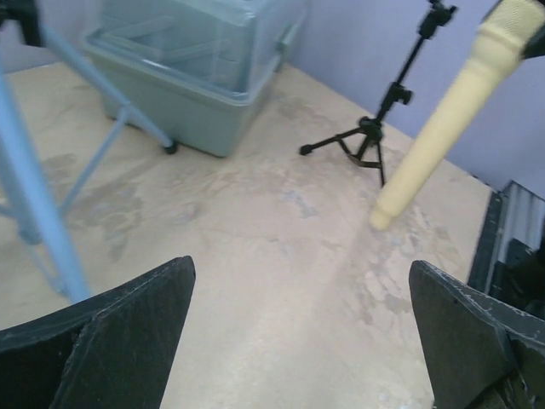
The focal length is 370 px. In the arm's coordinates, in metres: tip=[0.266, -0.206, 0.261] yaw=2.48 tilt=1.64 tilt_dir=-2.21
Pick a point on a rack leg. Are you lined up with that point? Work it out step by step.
Rack leg: at (4, 132)
Where the gripper would land if lowered straight down: below the image
Offset right in the image ≈ -0.159 m
Offset up in the image ≈ 0.081 m
Image right, in the arm's axes = (cos(yaw), sin(yaw)) = (cos(2.48), sin(2.48)) = (-0.789, 0.614)
Image up, in the arm's axes = (-sin(yaw), cos(yaw)) = (-0.614, -0.789)
Move = offset right × image right + offset up × image up = -0.159 × (-0.789, 0.614) + 0.081 × (-0.614, -0.789) = (0.076, -0.162) m
Goal = tip + move = (0.266, -0.206) + (0.076, -0.162) = (0.342, -0.368) m
Length of the move = √(0.076² + (-0.162)²) = 0.179 m
Lined up (within 0.02 m)? 0.179 ≥ 0.02, so no
